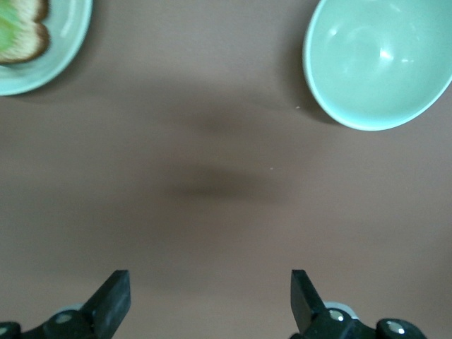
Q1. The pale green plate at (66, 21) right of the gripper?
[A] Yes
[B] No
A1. [B] No

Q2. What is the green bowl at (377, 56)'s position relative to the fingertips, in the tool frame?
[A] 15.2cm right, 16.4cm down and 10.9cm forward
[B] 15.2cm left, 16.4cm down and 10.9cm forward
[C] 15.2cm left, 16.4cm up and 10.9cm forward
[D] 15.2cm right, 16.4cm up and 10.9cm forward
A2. [D] 15.2cm right, 16.4cm up and 10.9cm forward

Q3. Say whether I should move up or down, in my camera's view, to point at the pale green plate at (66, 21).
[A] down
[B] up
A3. [B] up

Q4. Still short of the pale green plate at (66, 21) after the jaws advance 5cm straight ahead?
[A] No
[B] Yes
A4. [B] Yes

